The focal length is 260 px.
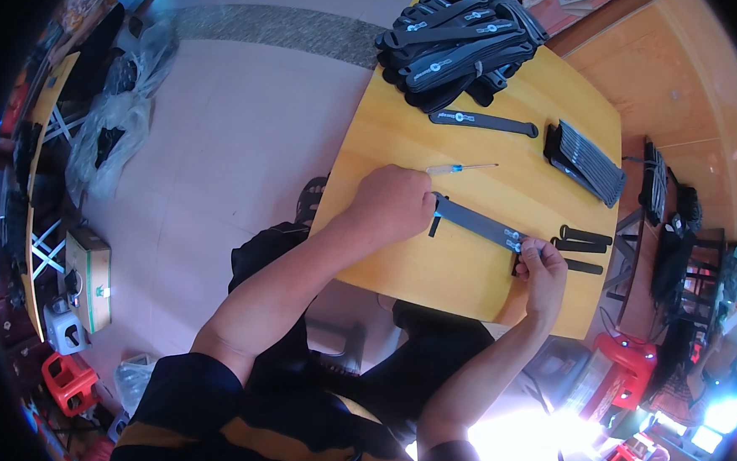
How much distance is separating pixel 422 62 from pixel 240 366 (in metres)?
0.443

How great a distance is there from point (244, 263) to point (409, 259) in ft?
0.764

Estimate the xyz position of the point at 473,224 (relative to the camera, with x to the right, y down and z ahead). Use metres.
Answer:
(0.152, -0.010, 0.354)

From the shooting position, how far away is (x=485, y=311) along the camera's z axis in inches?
14.23

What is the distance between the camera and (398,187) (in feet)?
0.891

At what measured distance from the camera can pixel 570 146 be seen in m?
0.314

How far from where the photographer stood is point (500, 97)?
359mm

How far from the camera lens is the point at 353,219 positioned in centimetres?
26.7

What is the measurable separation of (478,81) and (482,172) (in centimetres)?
14.5

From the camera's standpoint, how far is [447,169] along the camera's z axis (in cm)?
34.7

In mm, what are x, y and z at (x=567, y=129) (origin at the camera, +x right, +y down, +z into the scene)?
(331, -173, 316)

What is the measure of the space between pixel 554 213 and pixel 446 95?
27.0cm

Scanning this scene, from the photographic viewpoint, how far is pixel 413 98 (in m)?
0.331

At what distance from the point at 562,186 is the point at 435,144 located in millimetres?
256

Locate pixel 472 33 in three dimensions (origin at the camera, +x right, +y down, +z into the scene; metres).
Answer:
(0.132, -0.263, 0.248)

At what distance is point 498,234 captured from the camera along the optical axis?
35.7 centimetres

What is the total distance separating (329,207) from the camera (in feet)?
1.115

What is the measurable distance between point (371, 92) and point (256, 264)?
292 mm
